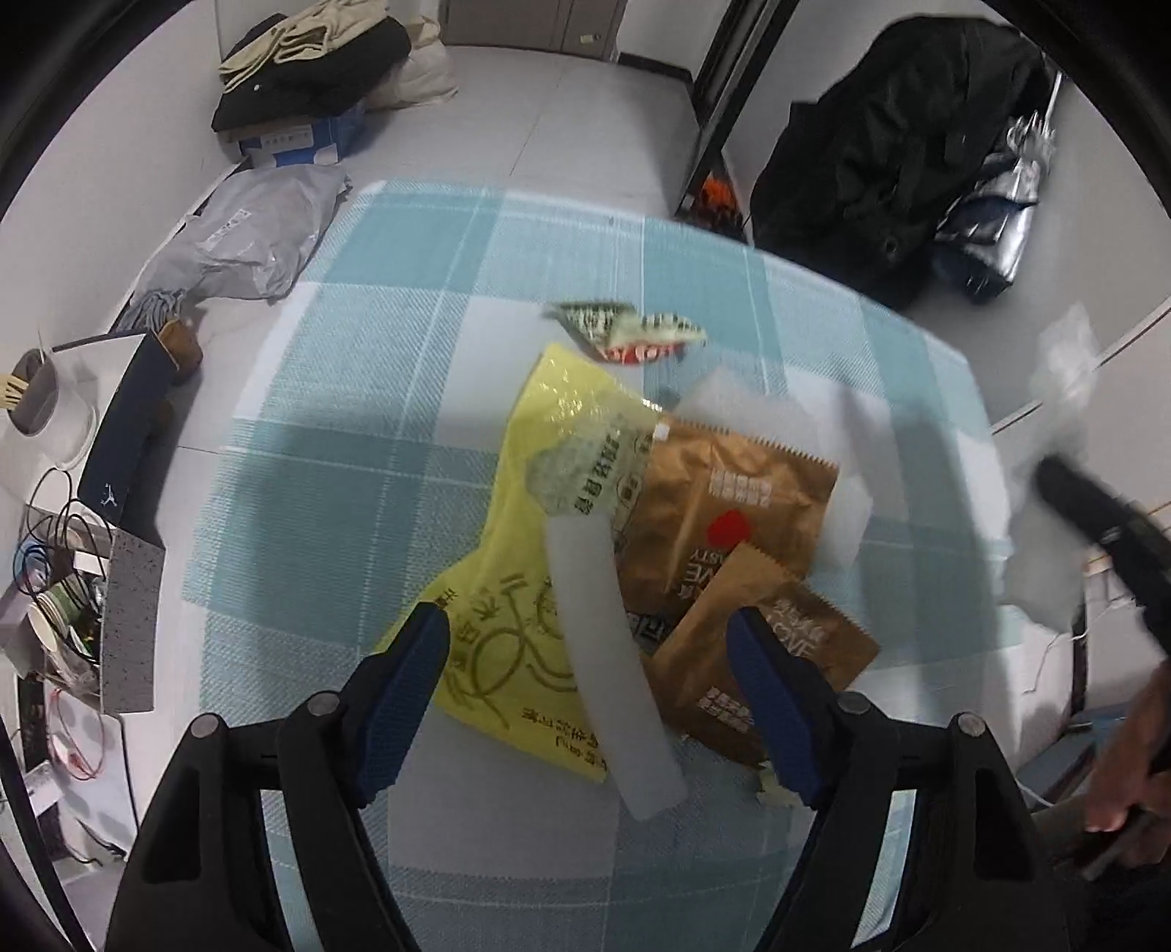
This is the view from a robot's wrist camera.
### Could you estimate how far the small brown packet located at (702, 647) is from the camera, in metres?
The small brown packet located at (702, 647) sits about 0.124 m away.

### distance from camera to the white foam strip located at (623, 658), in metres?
The camera is 0.126 m from the white foam strip located at (623, 658).

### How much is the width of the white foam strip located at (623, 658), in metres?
I'd estimate 0.020 m.

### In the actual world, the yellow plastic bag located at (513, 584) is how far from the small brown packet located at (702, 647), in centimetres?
5.9 cm

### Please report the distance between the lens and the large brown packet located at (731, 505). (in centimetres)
12.8 cm.

